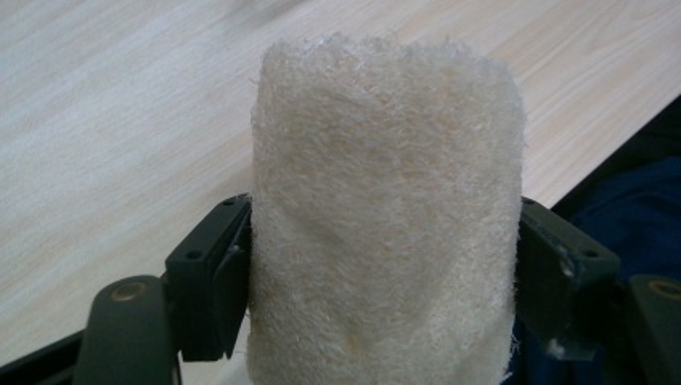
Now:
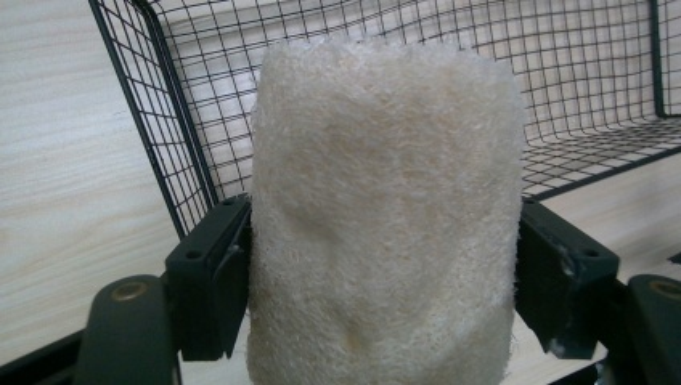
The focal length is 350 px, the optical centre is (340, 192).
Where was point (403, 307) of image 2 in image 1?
moved
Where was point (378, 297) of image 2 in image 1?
moved
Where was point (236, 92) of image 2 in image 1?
out of view
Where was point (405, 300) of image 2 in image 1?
moved
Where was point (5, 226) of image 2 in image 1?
out of view
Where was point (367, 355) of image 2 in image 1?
moved
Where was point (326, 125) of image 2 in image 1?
moved
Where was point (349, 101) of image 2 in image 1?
moved
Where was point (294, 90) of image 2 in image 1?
moved
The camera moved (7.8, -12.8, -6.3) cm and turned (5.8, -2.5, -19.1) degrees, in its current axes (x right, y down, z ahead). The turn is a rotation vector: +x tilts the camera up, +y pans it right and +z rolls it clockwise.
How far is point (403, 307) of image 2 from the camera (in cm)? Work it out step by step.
Same point in image 1: it moved, so can't triangulate
Depth by eye ≈ 6.9 cm
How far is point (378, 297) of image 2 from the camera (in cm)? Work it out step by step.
Same point in image 1: it moved, so can't triangulate
Depth by eye ≈ 6.8 cm
